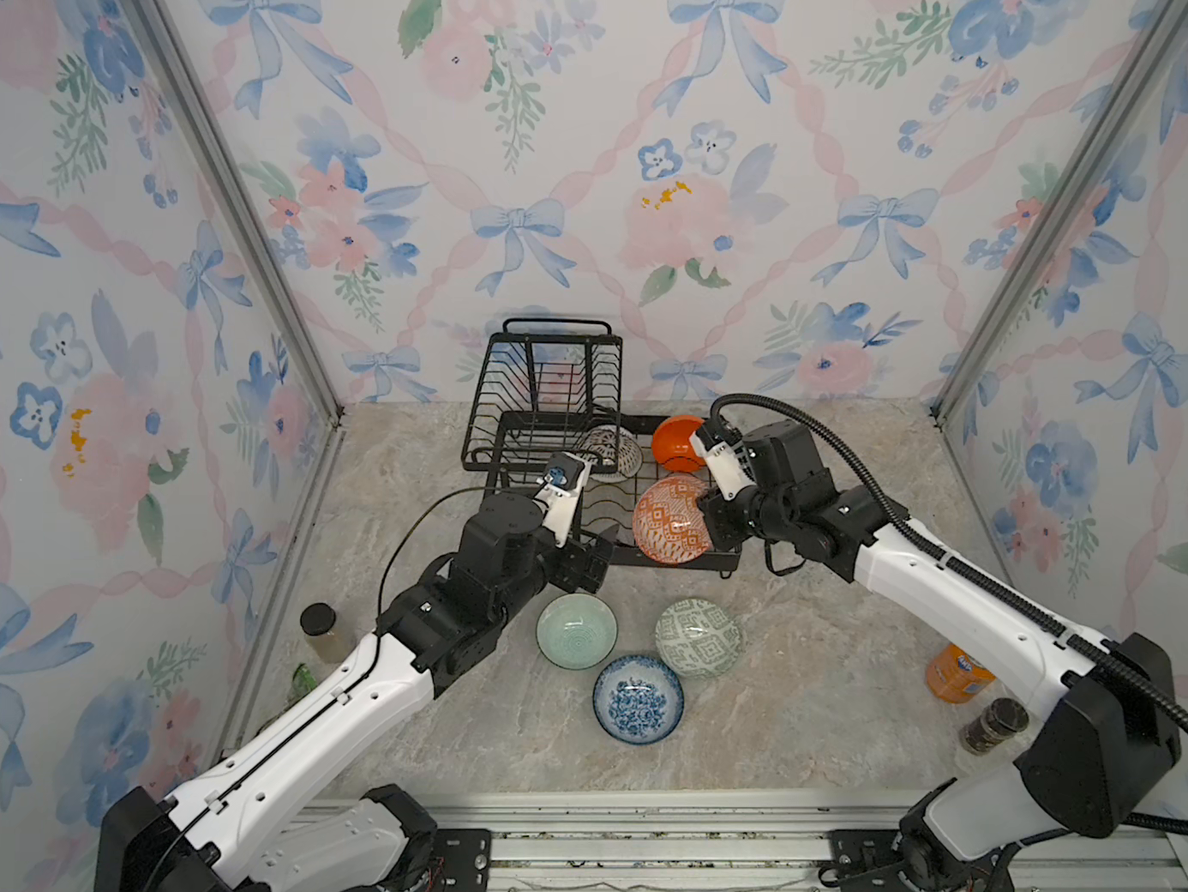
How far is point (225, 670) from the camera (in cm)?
93.3
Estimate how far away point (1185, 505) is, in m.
0.76
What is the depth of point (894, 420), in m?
1.23
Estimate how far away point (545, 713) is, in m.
0.87
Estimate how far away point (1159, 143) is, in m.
0.80
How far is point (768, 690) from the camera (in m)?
0.89
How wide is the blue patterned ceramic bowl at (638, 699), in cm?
12.0
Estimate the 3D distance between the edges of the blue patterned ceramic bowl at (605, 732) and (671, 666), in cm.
12.2
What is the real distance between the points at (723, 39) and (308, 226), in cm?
64.9
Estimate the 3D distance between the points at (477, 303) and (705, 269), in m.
0.39
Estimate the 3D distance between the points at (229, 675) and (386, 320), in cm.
61.2
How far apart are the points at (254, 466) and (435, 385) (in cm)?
35.5
